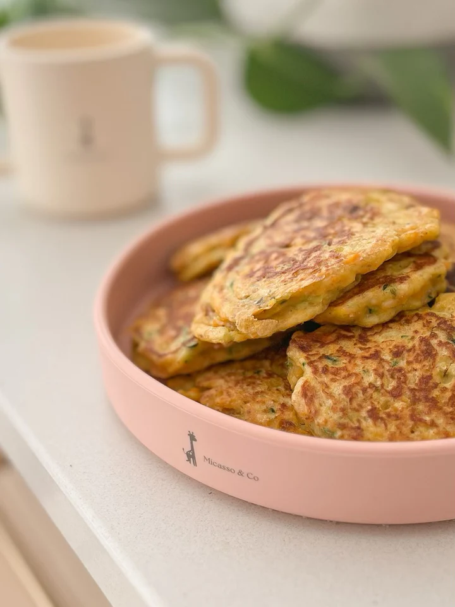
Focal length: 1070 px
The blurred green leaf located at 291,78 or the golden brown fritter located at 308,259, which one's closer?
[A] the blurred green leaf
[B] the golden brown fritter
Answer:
B
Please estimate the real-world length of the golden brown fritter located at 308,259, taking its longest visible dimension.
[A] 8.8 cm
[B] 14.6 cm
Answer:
A
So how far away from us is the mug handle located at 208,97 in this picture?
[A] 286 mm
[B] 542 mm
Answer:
B
